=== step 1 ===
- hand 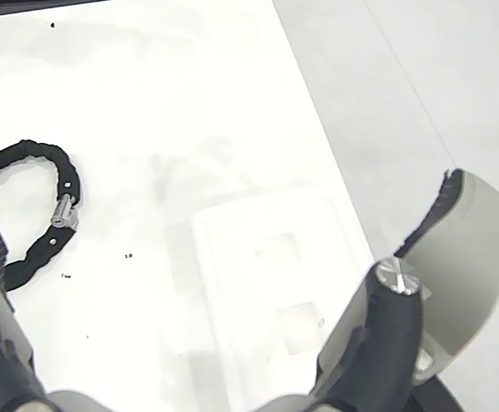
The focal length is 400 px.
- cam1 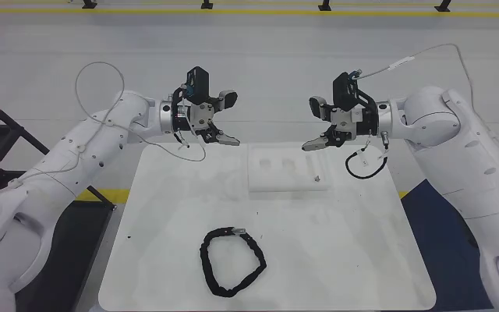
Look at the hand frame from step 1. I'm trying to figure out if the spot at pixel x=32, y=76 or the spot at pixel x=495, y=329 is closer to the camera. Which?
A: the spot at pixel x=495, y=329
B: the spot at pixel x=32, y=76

B

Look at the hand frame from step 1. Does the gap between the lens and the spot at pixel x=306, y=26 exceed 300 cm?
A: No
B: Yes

A

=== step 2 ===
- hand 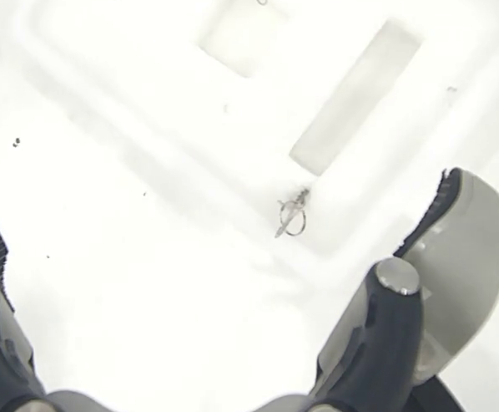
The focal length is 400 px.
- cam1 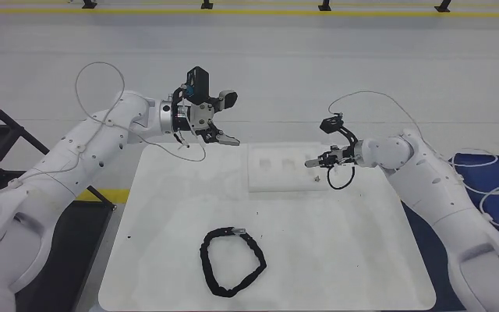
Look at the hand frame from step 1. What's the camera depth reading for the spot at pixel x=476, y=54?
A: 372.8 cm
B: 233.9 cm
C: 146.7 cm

C

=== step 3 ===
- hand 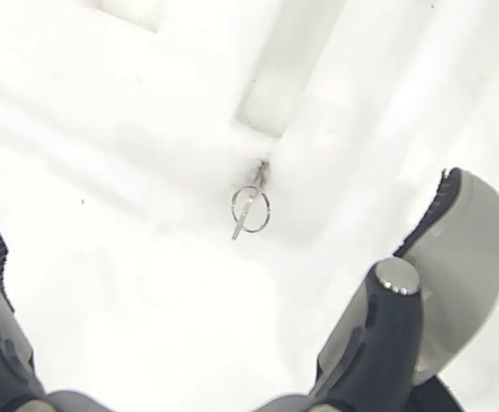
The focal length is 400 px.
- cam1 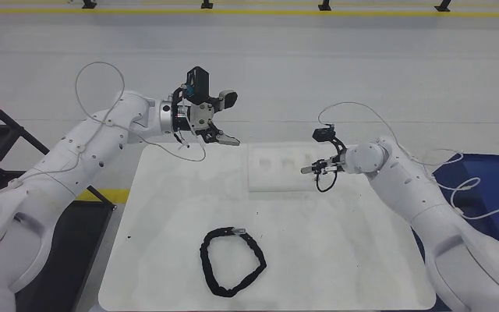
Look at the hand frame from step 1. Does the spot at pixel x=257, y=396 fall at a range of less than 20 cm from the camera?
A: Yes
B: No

B

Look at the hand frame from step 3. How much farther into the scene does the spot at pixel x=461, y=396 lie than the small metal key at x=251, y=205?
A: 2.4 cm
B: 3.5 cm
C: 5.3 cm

B

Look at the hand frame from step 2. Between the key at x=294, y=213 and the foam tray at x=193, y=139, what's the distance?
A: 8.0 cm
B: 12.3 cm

A

